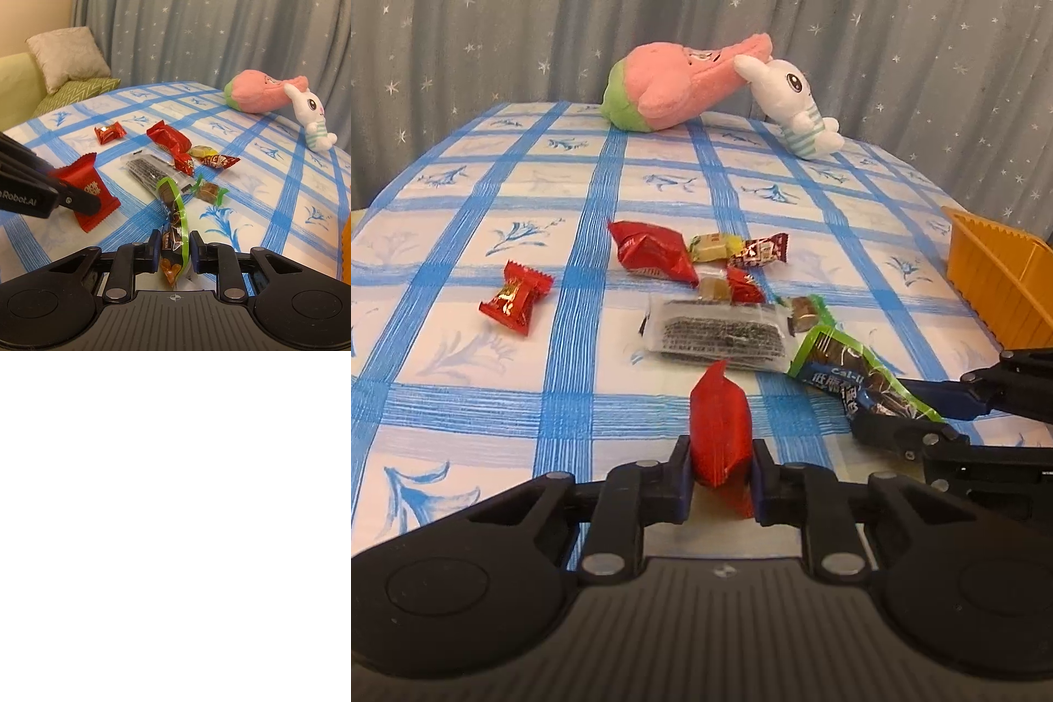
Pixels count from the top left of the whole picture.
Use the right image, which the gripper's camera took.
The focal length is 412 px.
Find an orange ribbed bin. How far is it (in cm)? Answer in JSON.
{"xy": [1025, 291], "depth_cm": 25.5}
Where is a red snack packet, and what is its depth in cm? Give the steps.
Pixel: (720, 426)
Edge pixels: (690, 439), (752, 438)
Size in pixels = √((752 - 690)² + (439 - 438)²) = 62 px
True size ≈ 2.0 cm
Distance from the camera = focal length × true size / size in pixels = 412 × 2.0 / 62 = 13.3 cm
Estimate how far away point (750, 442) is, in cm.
12.9
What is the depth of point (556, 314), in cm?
22.7
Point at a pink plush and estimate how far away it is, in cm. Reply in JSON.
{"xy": [680, 83], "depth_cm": 42.2}
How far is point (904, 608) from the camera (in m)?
0.047
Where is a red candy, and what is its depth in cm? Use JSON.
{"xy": [516, 297], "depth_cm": 20.6}
